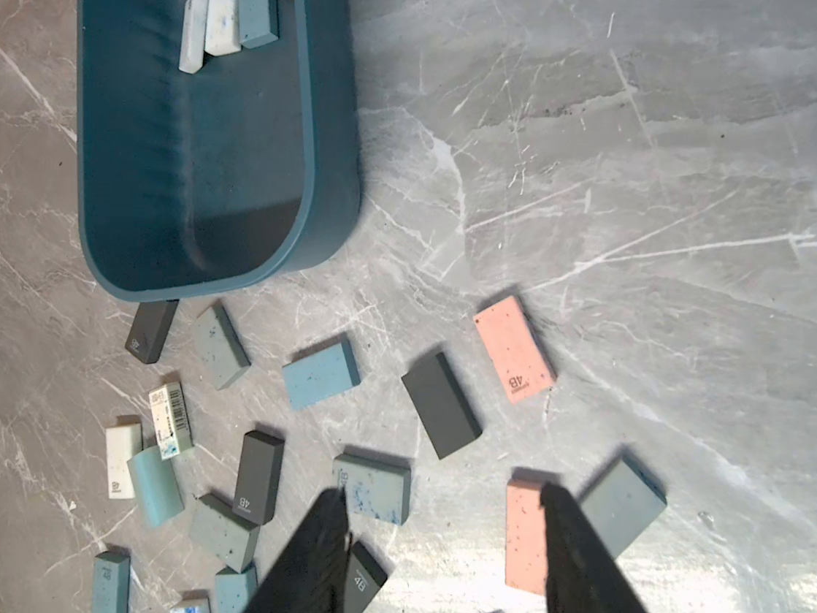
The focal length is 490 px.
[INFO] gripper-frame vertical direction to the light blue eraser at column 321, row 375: down
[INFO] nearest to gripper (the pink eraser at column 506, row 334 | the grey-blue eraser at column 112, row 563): the pink eraser
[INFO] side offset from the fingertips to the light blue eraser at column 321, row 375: 2.9 in left
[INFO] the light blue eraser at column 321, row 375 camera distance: 11.2 in
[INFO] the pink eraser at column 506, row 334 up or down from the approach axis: down
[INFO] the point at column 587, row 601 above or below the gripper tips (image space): below
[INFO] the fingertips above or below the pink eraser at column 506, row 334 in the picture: below
